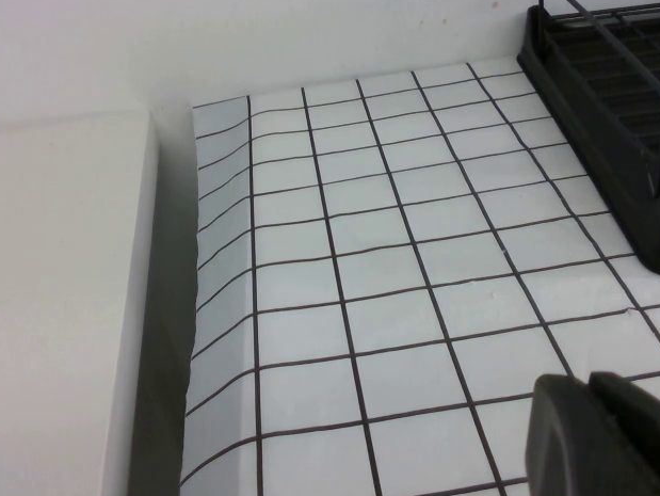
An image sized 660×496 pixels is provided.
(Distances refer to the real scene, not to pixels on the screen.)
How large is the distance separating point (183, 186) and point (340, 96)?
175 millimetres

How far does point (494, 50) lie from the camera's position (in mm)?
578

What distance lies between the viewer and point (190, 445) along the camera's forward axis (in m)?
0.316

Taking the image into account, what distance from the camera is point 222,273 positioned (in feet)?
1.350

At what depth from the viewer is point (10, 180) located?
512 millimetres

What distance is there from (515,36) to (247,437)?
0.427 meters

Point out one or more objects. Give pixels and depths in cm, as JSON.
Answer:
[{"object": "table", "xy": [395, 261], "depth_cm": 39.4}]

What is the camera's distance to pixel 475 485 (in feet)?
0.938

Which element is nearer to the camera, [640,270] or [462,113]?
[640,270]

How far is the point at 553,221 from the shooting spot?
40.9 cm

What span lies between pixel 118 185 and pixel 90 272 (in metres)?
0.100

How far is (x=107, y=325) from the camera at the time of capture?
0.379 metres

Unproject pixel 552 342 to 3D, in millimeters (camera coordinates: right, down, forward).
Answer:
(116, 50, 338)

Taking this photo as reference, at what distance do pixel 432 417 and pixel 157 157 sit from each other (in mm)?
347

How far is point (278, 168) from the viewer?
0.486 metres

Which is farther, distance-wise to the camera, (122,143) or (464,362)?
(122,143)

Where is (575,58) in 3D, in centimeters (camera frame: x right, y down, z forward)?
(20.1, -15.5, 53.6)
